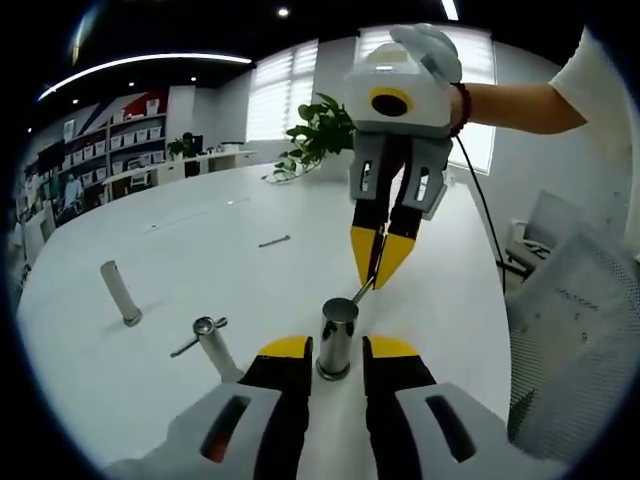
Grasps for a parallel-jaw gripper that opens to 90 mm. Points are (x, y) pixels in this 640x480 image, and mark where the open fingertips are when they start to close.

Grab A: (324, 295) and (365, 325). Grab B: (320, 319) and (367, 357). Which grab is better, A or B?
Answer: B

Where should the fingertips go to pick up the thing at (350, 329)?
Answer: [[303, 337], [368, 347]]

